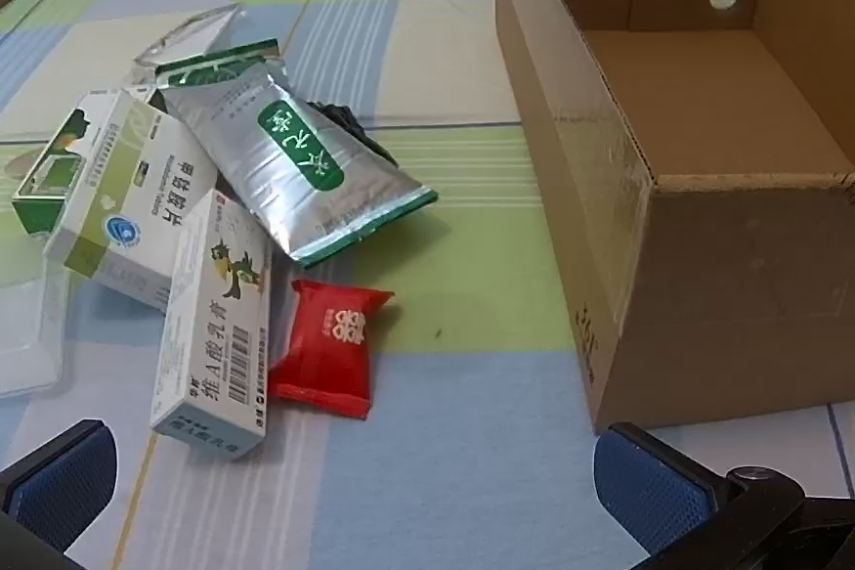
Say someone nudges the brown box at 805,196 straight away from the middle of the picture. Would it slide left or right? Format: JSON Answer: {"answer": "right"}
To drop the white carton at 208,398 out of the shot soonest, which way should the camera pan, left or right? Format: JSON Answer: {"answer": "right"}
